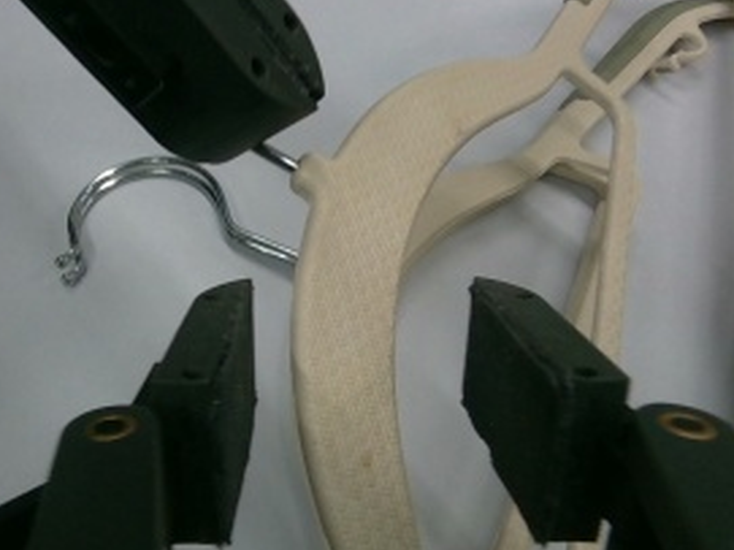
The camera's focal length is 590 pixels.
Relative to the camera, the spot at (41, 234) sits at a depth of 170 mm.
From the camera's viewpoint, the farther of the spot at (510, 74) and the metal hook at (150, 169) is the metal hook at (150, 169).
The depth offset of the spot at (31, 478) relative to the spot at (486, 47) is -106 mm.
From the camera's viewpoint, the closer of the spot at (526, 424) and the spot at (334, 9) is the spot at (526, 424).
